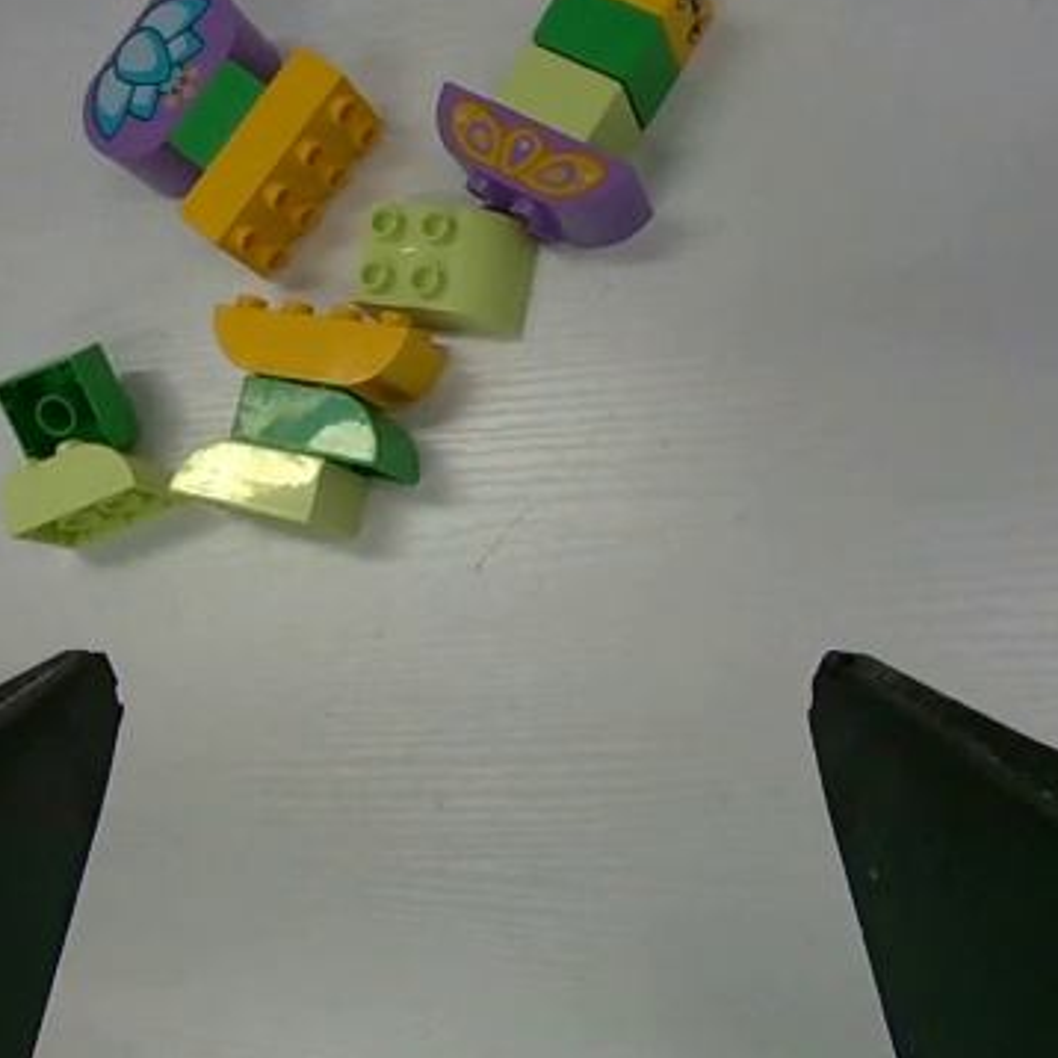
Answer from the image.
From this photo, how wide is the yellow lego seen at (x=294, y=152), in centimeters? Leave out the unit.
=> 3.4
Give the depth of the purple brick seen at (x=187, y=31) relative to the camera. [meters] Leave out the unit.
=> 0.358
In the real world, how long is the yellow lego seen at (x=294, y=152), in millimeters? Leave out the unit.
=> 61
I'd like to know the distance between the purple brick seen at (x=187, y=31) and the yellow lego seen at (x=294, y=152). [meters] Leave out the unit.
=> 0.057
